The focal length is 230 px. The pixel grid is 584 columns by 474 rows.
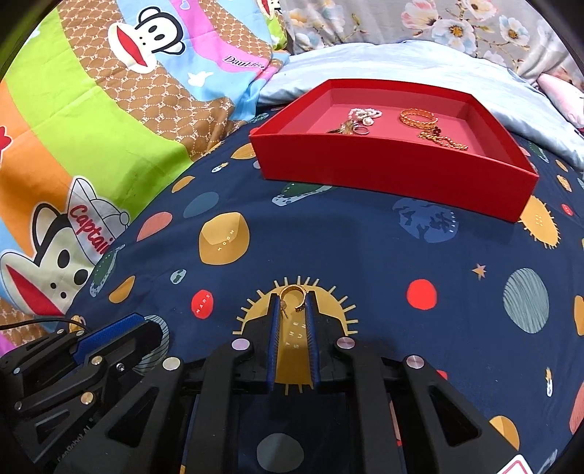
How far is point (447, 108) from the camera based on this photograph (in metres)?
0.24

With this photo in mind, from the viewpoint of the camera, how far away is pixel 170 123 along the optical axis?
0.29m

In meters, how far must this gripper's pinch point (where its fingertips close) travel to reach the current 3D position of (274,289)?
0.02

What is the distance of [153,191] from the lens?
0.26m

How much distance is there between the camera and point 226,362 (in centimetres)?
6.4

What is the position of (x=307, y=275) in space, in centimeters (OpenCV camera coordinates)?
(0.9, 1.8, 13.9)

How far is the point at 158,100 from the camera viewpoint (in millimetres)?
273

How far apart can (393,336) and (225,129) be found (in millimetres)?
376

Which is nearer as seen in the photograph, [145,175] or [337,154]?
[337,154]

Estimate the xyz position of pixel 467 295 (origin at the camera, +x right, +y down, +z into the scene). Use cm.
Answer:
(10.4, 3.0, 10.4)

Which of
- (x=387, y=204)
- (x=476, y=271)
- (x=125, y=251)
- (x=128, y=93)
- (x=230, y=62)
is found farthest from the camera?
(x=230, y=62)

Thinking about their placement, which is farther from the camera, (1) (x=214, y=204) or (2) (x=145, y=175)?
(2) (x=145, y=175)

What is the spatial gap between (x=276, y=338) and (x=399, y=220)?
0.12m

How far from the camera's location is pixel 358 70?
0.36 meters

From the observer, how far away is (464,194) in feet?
0.42

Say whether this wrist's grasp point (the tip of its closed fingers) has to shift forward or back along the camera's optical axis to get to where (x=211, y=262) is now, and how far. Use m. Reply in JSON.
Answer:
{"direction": "forward", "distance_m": 0.033}

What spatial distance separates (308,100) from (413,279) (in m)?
0.26

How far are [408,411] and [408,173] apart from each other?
0.479 feet

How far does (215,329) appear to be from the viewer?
12.8 cm

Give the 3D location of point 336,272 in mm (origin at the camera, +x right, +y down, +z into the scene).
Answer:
(26, 16, 136)

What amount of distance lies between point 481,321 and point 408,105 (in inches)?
12.77

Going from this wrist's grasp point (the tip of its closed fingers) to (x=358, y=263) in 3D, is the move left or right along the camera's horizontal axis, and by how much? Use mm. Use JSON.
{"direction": "right", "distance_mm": 39}

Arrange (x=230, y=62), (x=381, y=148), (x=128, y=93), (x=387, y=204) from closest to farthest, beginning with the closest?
(x=381, y=148) < (x=387, y=204) < (x=128, y=93) < (x=230, y=62)

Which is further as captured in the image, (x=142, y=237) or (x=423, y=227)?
(x=142, y=237)

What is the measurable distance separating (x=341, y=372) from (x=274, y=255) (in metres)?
0.10

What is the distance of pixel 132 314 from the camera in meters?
0.12

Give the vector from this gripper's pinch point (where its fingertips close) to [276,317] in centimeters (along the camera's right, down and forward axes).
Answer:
(-0.8, -0.5, -3.5)
